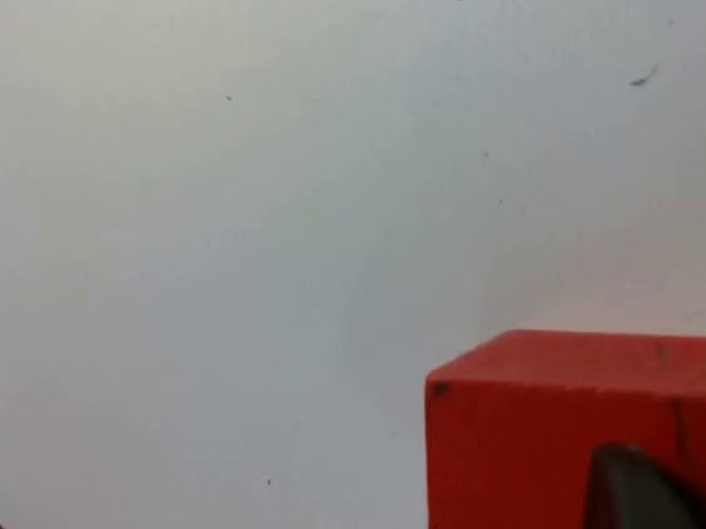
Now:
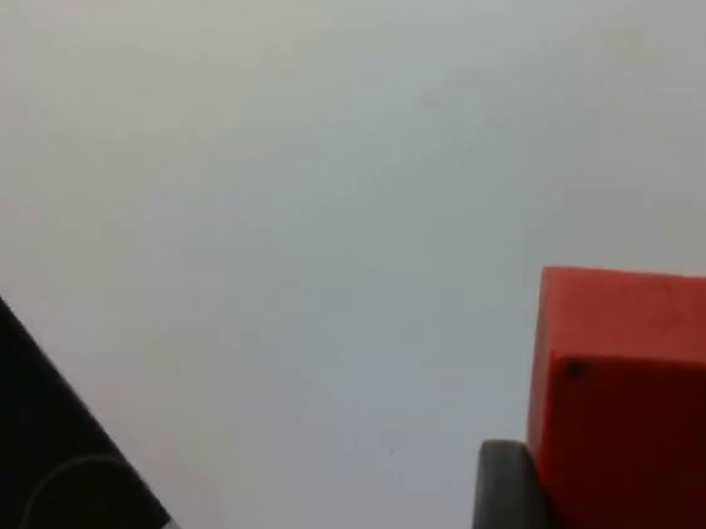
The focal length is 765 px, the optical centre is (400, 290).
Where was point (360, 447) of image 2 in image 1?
[234, 497]
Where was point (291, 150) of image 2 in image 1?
[63, 170]
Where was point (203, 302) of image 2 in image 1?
[41, 371]
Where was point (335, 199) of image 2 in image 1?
[119, 210]
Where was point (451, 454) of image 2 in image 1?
[327, 479]
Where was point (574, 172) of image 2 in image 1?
[343, 83]
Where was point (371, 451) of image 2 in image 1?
[247, 498]
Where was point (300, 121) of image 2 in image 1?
[60, 133]
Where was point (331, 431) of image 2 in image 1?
[201, 485]
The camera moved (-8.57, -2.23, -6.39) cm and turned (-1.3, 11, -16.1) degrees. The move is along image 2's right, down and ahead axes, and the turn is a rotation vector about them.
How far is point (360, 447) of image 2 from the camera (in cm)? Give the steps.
In image 1: (234, 497)
Lens distortion: small
Without the rotation = (234, 497) rotated by (1.3, -11, 16.1) degrees = (21, 414)
Shift in x = 21 − 360 = -339 px
Pixels from centre = 21 − 400 = -379 px
Depth = (focal length × move right − pixels from centre × move ahead) ÷ shift = (765 × (-8.57) − (-379) × (-6.39)) ÷ (-339) = (-6556.05 − 2421.81) ÷ (-339) = -8977.86 ÷ (-339) = 26.5 cm
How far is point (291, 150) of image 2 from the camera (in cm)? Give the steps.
In image 1: (63, 170)
Lens distortion: small
Without the rotation = (63, 170) rotated by (1.3, -11, 16.1) degrees = (-74, 17)
Shift in x = -74 − 291 = -365 px
Pixels from centre = -74 − 400 = -474 px
Depth = (focal length × move right − pixels from centre × move ahead) ÷ shift = (765 × (-8.57) − (-474) × (-6.39)) ÷ (-365) = (-6556.05 − 3028.86) ÷ (-365) = -9584.91 ÷ (-365) = 26.3 cm
